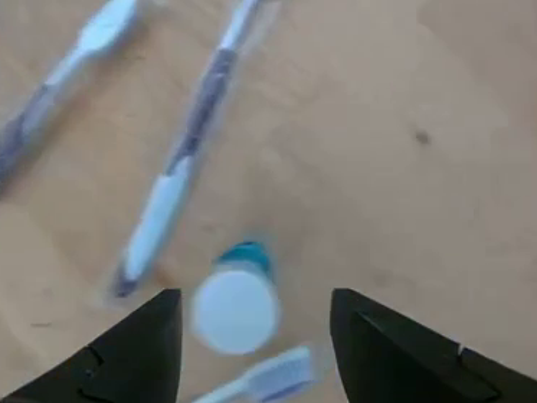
Q: Estimate how far the toothbrush seen at (104, 30) lies from the white cap seen at (235, 301) in the physical scene. Reply in plain English.
A: Measured in 3D, the distance from the white cap seen at (235, 301) to the toothbrush seen at (104, 30) is 147mm.
Q: Which of the two, the toothbrush seen at (104, 30) or the white cap, is further from the camera? Reply in plain English.
A: Checking the toothbrush seen at (104, 30) against the white cap, the farther from the camera turns out to be the toothbrush.
Q: gripper aperture needed for the white cap? Reply in plain English.
A: From the image, the width of the white cap is estimated at 25mm.
